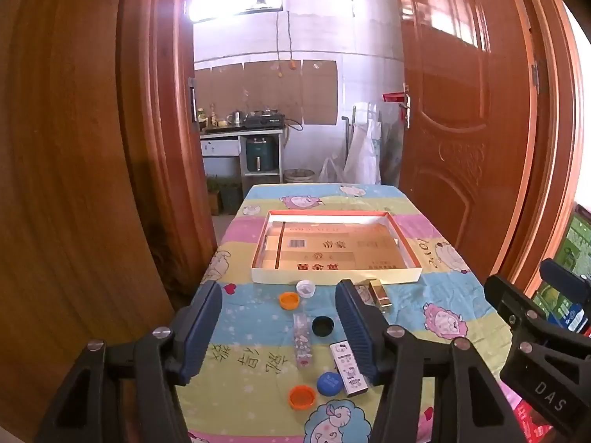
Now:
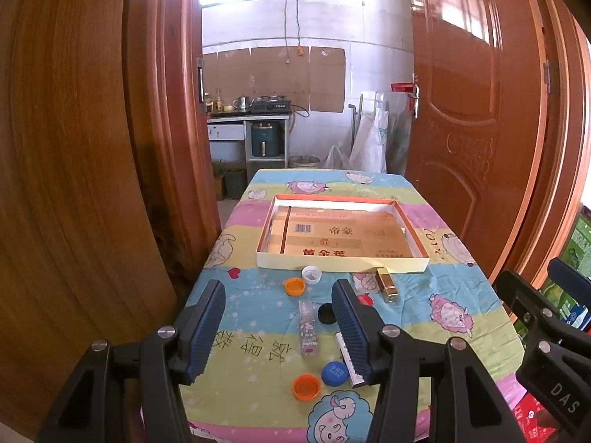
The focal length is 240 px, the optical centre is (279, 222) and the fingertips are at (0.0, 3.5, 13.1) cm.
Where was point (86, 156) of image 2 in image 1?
[84, 177]
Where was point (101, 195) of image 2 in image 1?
[97, 214]
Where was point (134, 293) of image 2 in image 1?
[132, 308]
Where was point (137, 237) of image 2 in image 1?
[134, 253]
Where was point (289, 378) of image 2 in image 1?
[285, 388]
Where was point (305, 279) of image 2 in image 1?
[300, 293]
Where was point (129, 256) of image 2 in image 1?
[126, 273]
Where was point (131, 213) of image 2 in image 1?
[128, 230]
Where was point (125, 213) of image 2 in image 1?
[122, 230]
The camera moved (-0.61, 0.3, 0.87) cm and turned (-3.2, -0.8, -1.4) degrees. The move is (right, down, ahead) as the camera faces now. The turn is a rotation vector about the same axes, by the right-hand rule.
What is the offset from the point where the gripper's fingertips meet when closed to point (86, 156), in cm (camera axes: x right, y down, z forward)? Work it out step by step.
Match in image 1: (84, 177)
Lens distortion: too large to triangulate
Depth by eye ≈ 15.8 cm
Right of the camera ≈ -17.4 cm
Down from the camera ≈ -6.0 cm
Offset = (right, down, depth) - fingertips = (-17.4, -6.0, 15.8) - (0.0, 3.5, 13.1) = (-17.4, -9.5, 2.7) cm
Between the fingers? no
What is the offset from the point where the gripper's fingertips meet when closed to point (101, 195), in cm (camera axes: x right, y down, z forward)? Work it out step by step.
Match in image 1: (97, 214)
Lens distortion: too large to triangulate
Depth by eye ≈ 18.4 cm
Right of the camera ≈ -17.2 cm
Down from the camera ≈ -2.6 cm
Offset = (right, down, depth) - fingertips = (-17.2, -2.6, 18.4) - (0.0, 3.5, 13.1) = (-17.2, -6.1, 5.3) cm
Between the fingers? no
